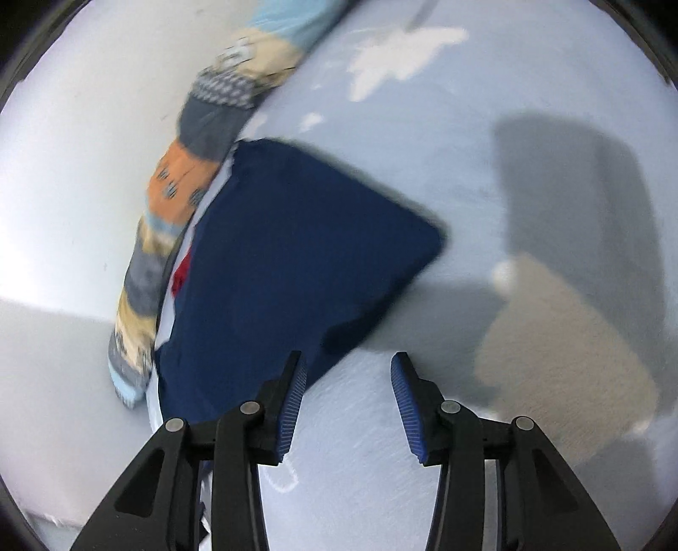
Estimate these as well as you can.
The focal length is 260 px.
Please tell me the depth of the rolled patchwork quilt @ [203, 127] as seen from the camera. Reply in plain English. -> Estimated at 36.1 cm.
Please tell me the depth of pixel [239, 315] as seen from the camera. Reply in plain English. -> Estimated at 21.0 cm.
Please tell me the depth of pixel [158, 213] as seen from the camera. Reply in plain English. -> Estimated at 44.5 cm.
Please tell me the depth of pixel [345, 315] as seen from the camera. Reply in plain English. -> Estimated at 14.2 cm.
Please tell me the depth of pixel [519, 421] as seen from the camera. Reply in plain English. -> Estimated at 6.2 cm.
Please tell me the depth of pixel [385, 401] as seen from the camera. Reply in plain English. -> Estimated at 12.3 cm.
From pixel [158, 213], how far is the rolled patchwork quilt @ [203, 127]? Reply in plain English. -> The distance is about 20.9 cm.
